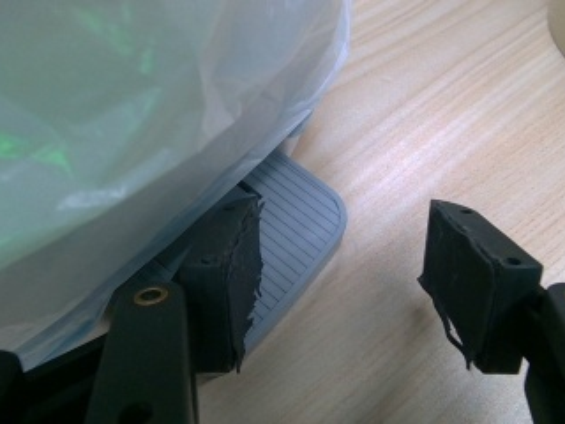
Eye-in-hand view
I want the depth gap: how far behind pixel (546, 242) is pixel (323, 110)?
The extra depth of pixel (323, 110) over pixel (546, 242) is 4.2cm.

Is the distance from the camera to pixel (306, 135) greater than the distance to pixel (392, 278)? Answer yes or no.
Yes

Let me check the distance from pixel (323, 110) to pixel (398, 380).
A string stretched from pixel (323, 110) to pixel (398, 380) would measure 10.5cm.

What's the distance from my viewpoint to pixel (265, 359)?
Measured from the camera, pixel (265, 359) is 11.2cm away.

Tell me the distance from the camera to pixel (233, 308).
Pixel (233, 308) is at a depth of 7.1cm.

From this vantage point, how far off is pixel (398, 380)?
From the lens, pixel (398, 380) is about 10.3cm away.

What's the 3D distance pixel (306, 135) to pixel (392, 278)?
The straight-line distance between pixel (306, 135) and pixel (392, 278) is 6.7cm.

